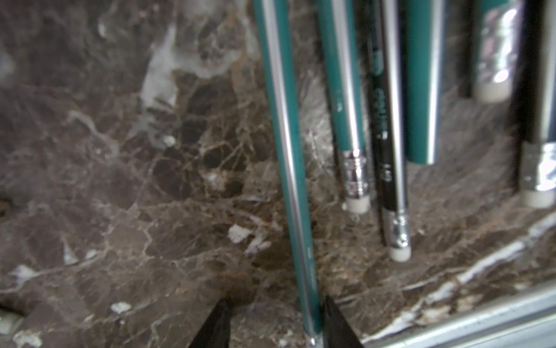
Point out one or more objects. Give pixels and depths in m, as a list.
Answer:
- aluminium rail [482, 330]: 0.099 m

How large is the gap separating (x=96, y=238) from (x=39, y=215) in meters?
0.019

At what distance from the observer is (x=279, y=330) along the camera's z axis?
0.098 meters

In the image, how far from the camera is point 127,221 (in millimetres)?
76

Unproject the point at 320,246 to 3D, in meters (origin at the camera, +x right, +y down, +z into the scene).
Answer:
(0.015, 0.024, 0.080)

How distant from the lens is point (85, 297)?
3.54 inches

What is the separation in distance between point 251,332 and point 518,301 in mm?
112

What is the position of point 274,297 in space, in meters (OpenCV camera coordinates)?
(-0.002, 0.048, 0.090)

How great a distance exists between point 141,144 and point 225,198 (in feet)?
0.093

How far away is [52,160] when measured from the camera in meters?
0.067

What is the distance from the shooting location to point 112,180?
7.0 cm

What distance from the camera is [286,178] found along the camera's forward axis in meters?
0.066

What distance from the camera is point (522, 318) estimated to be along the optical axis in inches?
3.76

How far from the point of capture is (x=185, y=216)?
0.075 metres

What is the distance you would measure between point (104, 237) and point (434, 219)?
11.5cm

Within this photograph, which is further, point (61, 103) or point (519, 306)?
point (519, 306)

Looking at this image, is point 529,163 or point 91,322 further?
point 91,322
